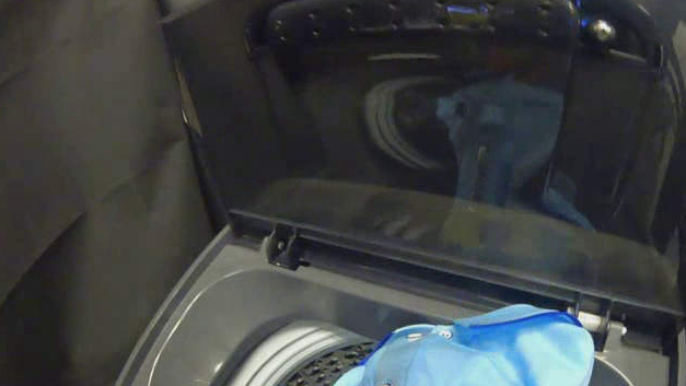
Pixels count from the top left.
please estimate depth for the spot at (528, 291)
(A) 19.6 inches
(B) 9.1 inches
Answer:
(B) 9.1 inches
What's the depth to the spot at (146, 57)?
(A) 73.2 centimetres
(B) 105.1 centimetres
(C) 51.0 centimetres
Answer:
(C) 51.0 centimetres
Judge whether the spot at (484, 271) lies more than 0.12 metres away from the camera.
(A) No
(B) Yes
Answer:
(B) Yes
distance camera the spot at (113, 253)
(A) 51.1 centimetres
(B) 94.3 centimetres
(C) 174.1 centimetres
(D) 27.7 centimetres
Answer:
(A) 51.1 centimetres
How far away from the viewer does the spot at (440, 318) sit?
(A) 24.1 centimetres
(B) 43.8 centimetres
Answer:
(A) 24.1 centimetres
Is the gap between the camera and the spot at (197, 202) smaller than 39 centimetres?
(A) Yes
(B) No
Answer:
(B) No
